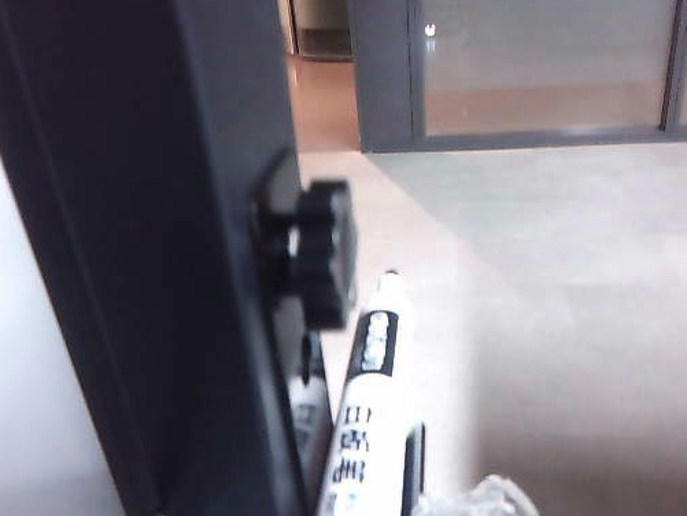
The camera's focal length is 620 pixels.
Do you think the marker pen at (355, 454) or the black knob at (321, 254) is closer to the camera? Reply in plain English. Between the black knob at (321, 254) and the marker pen at (355, 454), the nearer to the camera turns out to be the black knob.
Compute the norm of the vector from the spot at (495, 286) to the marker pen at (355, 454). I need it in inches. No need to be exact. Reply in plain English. Measured in 3D, the distance from the spot at (495, 286) to the marker pen at (355, 454) is 63 in.
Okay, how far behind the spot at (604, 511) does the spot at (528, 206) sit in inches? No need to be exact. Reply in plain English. With the spot at (604, 511) set to zero depth, the spot at (528, 206) sits at 41 in.
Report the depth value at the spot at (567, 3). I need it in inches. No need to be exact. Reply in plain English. The distance from the camera to the spot at (567, 3) is 88 in.
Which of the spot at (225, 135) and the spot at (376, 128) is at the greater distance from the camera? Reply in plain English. Given the spot at (225, 135) and the spot at (376, 128), the farther one from the lens is the spot at (376, 128).
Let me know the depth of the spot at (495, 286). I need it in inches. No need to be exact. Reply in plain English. The distance between the lens and the spot at (495, 286) is 66 in.
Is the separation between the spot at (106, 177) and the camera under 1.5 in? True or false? False
